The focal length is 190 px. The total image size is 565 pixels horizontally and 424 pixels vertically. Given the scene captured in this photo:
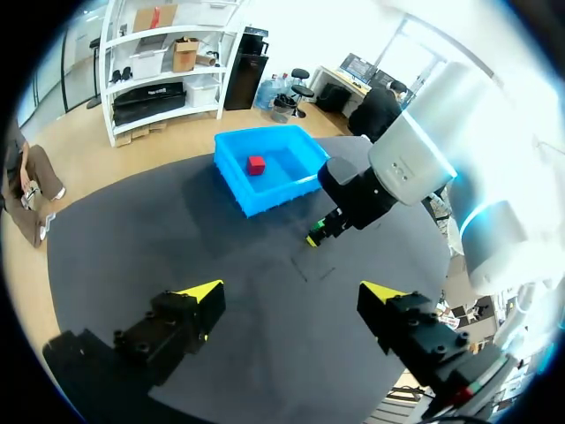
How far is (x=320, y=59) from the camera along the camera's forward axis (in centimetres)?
186.2

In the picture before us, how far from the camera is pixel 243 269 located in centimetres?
27.7

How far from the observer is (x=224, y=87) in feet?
4.420

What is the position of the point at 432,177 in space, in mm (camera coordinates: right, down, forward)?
(145, -40, 148)

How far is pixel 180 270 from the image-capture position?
235 mm

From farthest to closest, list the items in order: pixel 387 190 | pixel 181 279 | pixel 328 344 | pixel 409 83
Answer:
pixel 409 83 → pixel 328 344 → pixel 181 279 → pixel 387 190

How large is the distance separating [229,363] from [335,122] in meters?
2.942

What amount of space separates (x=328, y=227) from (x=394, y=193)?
0.122 metres

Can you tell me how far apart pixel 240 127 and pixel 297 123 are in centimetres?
76.8

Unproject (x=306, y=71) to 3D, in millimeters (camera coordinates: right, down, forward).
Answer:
(202, -1858, 1847)

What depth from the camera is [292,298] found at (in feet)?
0.924

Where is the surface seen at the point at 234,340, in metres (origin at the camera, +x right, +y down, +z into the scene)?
(-0.080, 0.176, 0.212)

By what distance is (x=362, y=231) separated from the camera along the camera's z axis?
0.425m

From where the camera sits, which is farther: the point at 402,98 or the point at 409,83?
the point at 409,83

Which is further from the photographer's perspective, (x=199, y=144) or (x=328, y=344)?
(x=199, y=144)

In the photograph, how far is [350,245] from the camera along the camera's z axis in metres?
0.389

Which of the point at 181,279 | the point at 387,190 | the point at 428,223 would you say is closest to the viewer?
the point at 387,190

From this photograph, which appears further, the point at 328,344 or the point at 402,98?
the point at 402,98

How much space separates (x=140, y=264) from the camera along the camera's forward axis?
208 millimetres

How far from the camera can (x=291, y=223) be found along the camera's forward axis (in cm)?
36.1

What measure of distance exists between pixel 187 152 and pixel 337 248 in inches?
54.88

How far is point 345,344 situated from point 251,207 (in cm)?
29.4

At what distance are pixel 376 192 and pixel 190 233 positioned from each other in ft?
0.932
